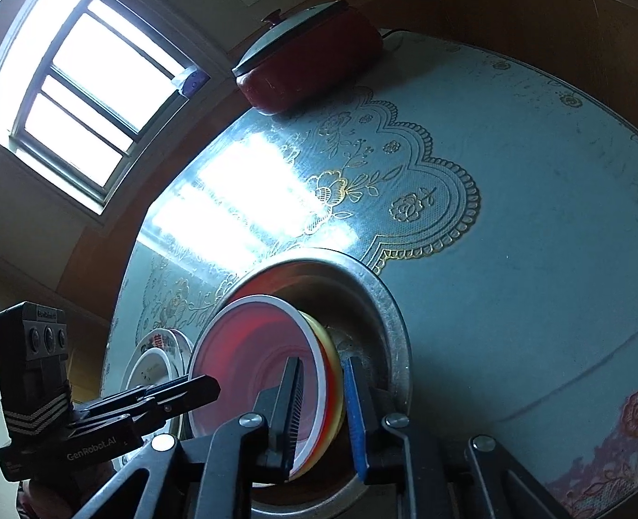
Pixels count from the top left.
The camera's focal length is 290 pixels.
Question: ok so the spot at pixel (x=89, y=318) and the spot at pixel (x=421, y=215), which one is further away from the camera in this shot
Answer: spot at pixel (x=89, y=318)

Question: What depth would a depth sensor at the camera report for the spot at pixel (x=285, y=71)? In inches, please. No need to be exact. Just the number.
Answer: 18

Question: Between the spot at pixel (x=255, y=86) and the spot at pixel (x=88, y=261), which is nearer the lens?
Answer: spot at pixel (x=255, y=86)

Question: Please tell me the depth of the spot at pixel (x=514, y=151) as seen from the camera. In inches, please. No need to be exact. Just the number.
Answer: 8

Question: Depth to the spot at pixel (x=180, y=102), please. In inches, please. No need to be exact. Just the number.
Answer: 50

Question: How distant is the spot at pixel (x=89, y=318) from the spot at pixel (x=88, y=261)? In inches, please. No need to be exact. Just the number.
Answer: 35

